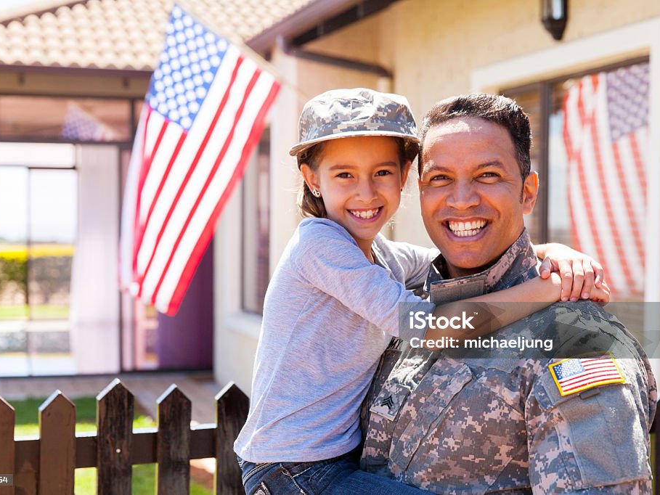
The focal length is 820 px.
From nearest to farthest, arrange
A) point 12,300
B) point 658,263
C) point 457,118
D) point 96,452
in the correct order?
point 457,118 < point 96,452 < point 658,263 < point 12,300

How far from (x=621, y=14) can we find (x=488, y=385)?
3.48m

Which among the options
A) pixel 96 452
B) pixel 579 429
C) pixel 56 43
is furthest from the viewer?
pixel 56 43

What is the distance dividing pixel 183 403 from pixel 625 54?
3239 millimetres

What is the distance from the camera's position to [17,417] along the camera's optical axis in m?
7.77

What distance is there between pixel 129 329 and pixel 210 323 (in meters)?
1.03

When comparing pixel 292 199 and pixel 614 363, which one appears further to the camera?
pixel 292 199

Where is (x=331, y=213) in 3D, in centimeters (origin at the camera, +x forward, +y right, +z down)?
(250, 0, -10)

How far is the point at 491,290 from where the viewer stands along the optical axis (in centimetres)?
196

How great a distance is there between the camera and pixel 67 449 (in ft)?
8.77

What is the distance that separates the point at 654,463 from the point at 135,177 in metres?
3.41

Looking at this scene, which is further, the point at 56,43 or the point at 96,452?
the point at 56,43

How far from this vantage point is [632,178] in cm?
474

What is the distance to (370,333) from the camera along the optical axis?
2.23 metres

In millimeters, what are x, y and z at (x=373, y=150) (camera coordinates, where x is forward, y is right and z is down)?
(2423, 128, -285)

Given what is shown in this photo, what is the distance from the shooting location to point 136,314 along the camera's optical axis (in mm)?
10387

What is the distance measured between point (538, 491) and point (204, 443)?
1.51 m

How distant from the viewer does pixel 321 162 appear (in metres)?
2.50

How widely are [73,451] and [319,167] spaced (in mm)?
1223

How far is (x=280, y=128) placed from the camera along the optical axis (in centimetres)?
786

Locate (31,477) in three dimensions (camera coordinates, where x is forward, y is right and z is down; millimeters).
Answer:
(2654, -962, 744)

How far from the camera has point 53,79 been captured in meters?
10.1

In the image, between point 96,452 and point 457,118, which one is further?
point 96,452
